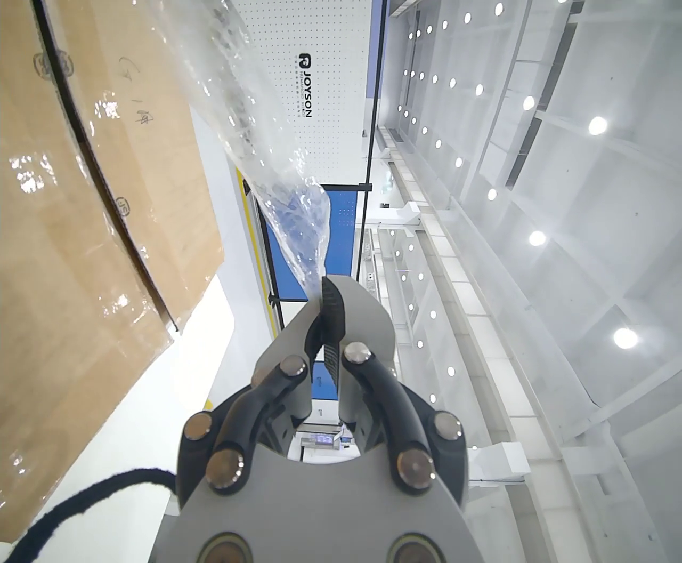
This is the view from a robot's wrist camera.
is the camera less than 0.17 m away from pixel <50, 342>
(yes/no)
yes
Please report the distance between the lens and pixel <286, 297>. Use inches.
133.8 in
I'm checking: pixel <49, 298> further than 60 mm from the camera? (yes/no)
yes
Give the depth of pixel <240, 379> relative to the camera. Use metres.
2.513 m
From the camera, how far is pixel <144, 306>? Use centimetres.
16.3 cm
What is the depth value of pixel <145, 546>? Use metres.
0.372 m
